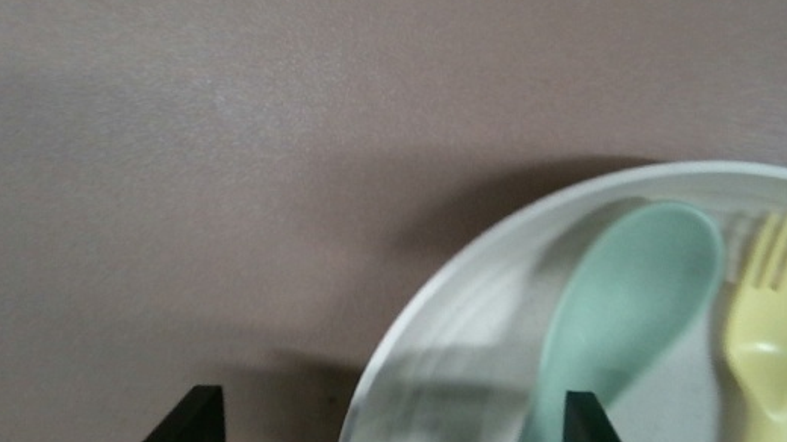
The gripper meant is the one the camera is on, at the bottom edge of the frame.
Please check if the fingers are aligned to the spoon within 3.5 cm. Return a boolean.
false

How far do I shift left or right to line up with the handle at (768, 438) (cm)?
right 11.0

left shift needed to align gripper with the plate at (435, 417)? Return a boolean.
false

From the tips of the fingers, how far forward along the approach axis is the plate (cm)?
1.2

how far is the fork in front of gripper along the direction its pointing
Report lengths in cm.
0.9

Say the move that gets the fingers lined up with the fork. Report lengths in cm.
right 10.9, up 2.1

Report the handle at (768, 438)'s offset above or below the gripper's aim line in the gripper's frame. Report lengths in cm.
down 0.8

